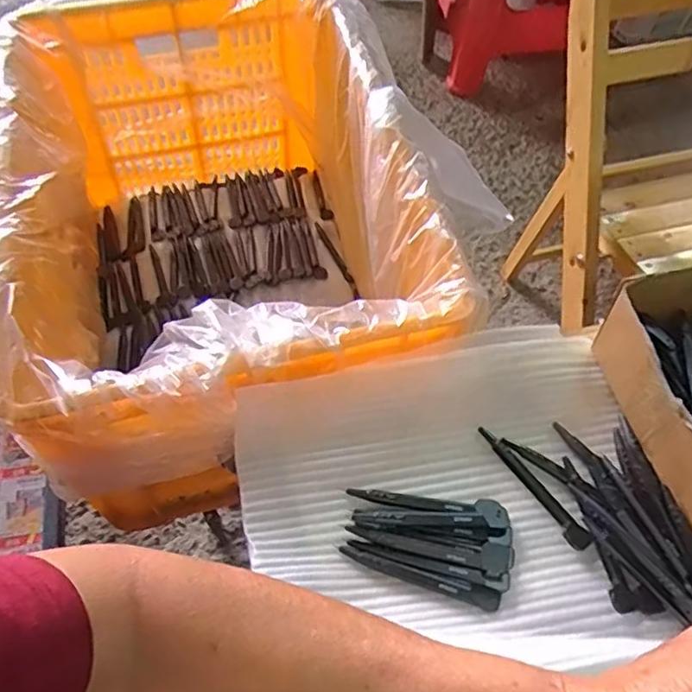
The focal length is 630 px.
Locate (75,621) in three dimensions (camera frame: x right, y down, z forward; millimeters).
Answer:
(-103, 105, 230)

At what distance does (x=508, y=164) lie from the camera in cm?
140.3

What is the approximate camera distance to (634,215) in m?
0.94

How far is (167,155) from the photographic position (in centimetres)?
82.4

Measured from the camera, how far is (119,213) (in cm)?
82.5

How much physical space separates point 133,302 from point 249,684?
56.8 centimetres

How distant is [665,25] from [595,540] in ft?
5.17

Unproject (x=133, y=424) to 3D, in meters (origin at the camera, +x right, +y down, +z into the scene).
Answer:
(-0.145, 0.054, 0.422)

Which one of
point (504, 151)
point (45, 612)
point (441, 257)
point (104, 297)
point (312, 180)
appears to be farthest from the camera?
point (504, 151)

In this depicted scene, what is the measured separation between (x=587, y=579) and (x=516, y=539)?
1.81 inches

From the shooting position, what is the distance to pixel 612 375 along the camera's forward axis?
0.46 m

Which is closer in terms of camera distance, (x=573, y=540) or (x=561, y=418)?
(x=573, y=540)

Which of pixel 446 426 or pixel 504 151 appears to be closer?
pixel 446 426

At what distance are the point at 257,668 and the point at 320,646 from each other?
0.089ft

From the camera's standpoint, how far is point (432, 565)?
376 millimetres

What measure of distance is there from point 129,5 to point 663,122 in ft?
4.29

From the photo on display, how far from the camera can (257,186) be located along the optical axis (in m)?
0.86

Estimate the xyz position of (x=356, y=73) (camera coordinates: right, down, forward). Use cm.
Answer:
(0.9, -25.8, 62.2)

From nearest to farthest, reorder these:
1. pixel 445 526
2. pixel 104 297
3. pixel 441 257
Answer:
pixel 445 526
pixel 441 257
pixel 104 297

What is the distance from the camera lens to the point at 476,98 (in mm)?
1558

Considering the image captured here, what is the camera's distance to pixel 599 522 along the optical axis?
0.39 meters

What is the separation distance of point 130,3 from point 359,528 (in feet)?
1.97

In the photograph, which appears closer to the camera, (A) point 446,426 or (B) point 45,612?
(B) point 45,612
